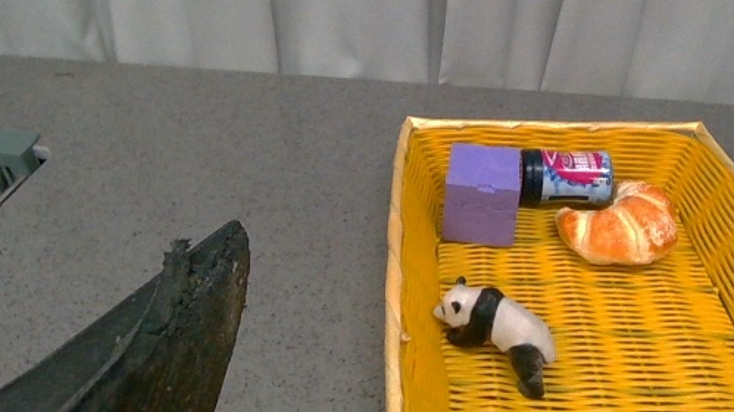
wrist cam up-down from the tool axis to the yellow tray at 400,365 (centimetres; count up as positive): -20.2
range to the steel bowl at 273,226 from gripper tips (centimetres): Not found.
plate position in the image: Not in frame.
